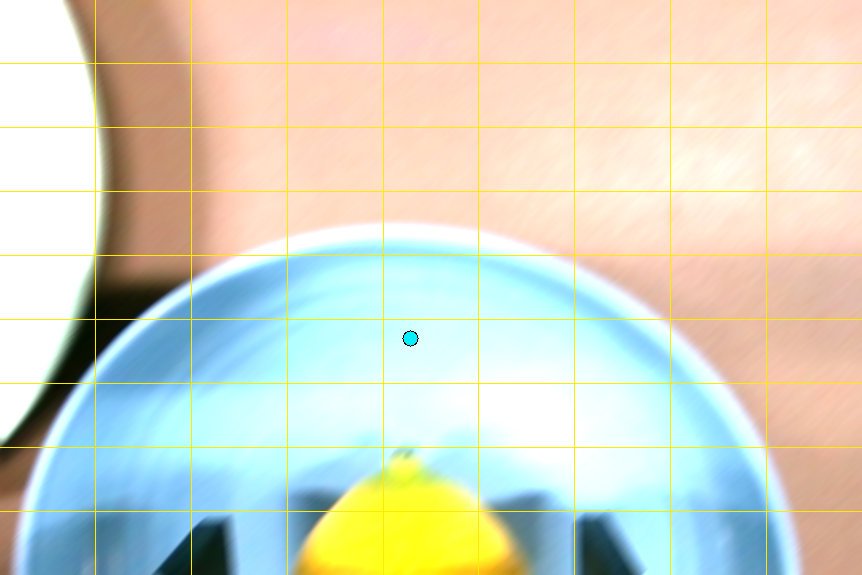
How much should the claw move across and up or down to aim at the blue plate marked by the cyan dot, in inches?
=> Right: 0.1 inches; up: 2.1 inches.
